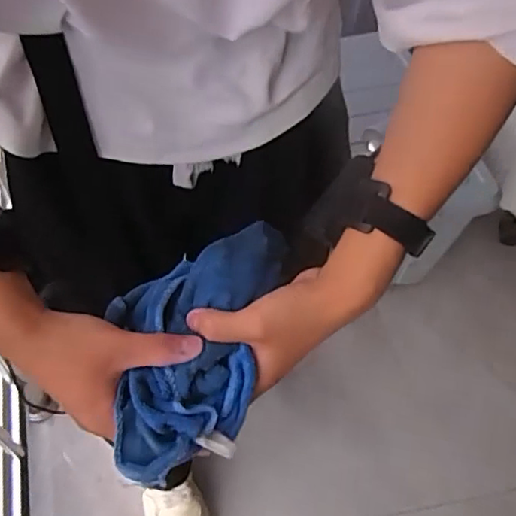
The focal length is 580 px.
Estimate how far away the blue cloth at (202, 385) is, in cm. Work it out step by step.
Endpoints: (219, 240), (155, 489)
Actual size ≈ 18.5 cm
Size in the image = √((219 − 155)² + (489 − 240)²) = 257 px
Depth = focal length × actual size / size in the image = 580 × 18.5 / 257 = 41.8 cm
